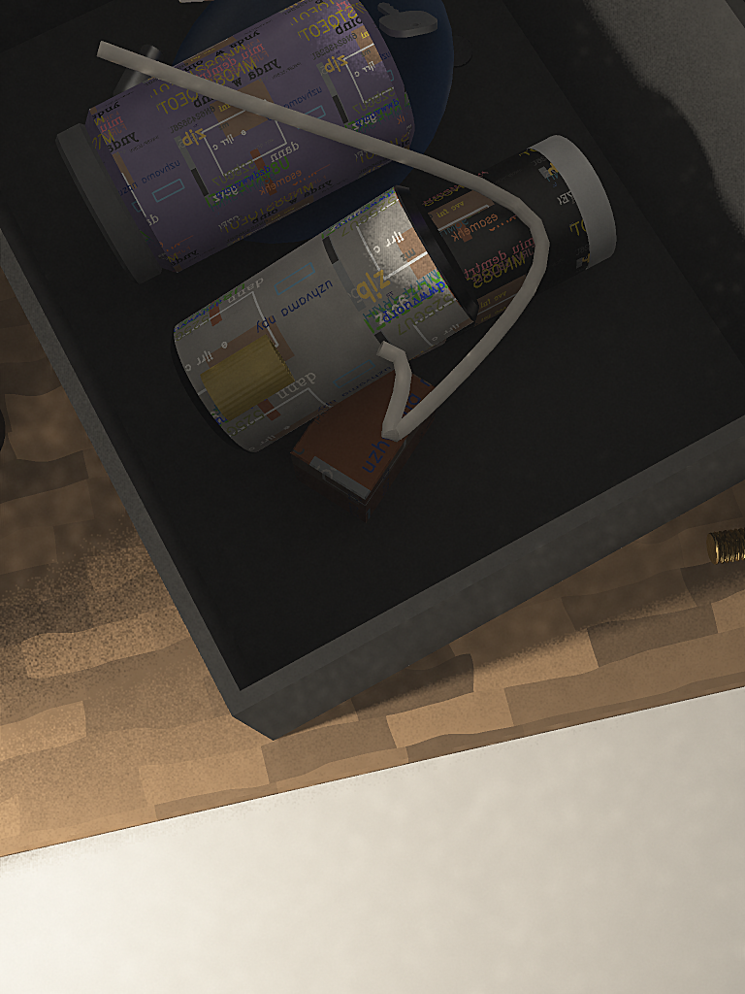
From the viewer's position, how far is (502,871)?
122.7cm

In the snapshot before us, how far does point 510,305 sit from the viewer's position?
52.8 centimetres

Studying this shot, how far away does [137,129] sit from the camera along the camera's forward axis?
52.6 cm

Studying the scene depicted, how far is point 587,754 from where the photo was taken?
1254mm

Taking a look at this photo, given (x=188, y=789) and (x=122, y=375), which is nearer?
(x=188, y=789)

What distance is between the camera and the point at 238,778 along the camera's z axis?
57.1cm

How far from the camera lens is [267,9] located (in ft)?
2.100

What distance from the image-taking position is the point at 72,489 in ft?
1.983

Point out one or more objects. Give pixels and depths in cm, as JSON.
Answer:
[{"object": "can", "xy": [330, 315], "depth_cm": 49.8}, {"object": "box", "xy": [357, 447], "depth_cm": 55.5}]

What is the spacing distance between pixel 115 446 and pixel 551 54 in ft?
1.131

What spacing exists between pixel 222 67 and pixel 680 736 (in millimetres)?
929

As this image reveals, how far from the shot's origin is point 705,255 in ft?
1.951

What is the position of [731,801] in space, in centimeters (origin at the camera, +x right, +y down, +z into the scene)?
(36.6, 30.9, 124.3)

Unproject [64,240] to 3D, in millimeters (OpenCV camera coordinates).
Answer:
(-160, -133, 634)

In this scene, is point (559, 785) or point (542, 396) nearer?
point (542, 396)

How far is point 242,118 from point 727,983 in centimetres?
101.4

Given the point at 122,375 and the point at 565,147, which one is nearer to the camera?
the point at 565,147

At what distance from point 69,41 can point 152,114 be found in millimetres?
172
